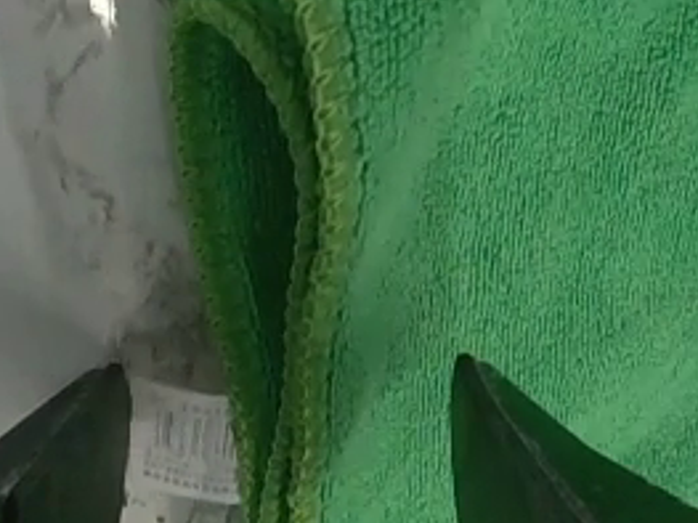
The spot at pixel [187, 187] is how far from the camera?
13.3 cm
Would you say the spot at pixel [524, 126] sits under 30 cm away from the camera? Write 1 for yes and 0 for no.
1
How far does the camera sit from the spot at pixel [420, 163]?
13.0 cm
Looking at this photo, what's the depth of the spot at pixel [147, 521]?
16.7 cm
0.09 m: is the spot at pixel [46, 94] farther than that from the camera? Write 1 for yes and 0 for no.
1
